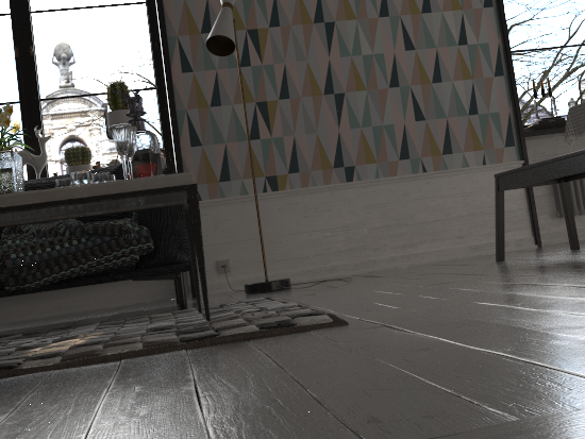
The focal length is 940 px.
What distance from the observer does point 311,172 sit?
615 cm

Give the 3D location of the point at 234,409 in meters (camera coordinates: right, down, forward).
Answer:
(-0.08, 0.27, 1.35)

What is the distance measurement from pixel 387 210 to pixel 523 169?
1.77m

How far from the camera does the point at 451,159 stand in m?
6.28

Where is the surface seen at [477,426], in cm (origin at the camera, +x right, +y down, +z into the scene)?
(19, 22, 100)

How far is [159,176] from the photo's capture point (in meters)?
3.09

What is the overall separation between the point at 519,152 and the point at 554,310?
444 cm

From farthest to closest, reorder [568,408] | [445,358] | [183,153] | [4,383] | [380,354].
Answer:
[183,153] → [4,383] → [380,354] → [445,358] → [568,408]

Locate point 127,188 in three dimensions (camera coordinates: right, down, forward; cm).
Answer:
(-53, -10, 307)

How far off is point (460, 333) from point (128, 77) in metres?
36.0

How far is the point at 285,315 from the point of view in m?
2.75

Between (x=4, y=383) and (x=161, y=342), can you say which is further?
(x=161, y=342)

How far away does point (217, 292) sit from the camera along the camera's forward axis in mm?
6003

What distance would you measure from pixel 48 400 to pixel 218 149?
437 centimetres

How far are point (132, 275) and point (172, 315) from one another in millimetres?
490

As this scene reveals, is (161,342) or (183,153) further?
(183,153)

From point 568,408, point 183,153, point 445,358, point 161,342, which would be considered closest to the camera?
point 568,408

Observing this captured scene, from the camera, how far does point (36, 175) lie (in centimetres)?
600

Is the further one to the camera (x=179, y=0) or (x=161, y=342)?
(x=179, y=0)

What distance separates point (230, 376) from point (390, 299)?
5.07 feet

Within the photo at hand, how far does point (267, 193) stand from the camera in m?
6.08

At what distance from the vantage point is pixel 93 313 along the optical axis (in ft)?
18.8

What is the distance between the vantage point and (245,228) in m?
6.07
